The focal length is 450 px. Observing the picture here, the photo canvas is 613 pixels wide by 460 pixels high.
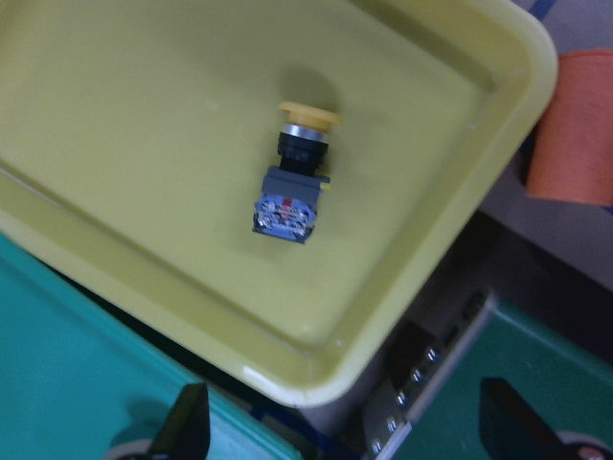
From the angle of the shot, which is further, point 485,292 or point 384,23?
point 384,23

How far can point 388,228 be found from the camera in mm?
285

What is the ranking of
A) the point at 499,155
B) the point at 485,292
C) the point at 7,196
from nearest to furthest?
the point at 485,292, the point at 499,155, the point at 7,196

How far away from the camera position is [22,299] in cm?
29.6

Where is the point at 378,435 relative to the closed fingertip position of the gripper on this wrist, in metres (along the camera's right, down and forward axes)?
(0.027, 0.057, 0.088)

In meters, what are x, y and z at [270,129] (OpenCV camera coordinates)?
(-0.024, -0.063, 0.279)

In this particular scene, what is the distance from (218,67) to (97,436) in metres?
0.263

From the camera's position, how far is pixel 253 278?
29.2 cm

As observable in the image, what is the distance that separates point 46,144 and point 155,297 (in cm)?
12.3

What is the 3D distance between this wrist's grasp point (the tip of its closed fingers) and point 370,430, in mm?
123

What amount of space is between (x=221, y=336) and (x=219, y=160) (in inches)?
4.33

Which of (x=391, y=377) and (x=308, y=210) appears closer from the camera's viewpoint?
(x=308, y=210)

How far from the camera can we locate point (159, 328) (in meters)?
0.268

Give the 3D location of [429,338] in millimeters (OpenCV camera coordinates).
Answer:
(80, 72, 294)

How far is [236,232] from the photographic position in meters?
0.288

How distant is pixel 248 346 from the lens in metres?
0.279

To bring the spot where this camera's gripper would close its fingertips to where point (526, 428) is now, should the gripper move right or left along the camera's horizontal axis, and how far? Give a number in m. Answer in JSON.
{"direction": "right", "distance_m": 0.044}

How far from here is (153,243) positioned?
29.1cm

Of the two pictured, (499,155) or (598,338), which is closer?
(499,155)

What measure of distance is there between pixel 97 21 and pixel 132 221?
12.5 centimetres

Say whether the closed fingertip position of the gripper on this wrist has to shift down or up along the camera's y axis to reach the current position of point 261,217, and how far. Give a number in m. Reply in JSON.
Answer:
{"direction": "up", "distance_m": 0.065}

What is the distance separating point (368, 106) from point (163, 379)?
0.733 feet

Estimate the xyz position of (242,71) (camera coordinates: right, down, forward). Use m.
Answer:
(-0.040, -0.098, 0.274)

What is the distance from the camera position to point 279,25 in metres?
0.270

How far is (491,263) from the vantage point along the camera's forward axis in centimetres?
28.5

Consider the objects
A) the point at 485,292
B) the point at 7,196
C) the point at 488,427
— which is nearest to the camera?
the point at 488,427

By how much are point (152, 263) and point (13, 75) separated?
0.147 m
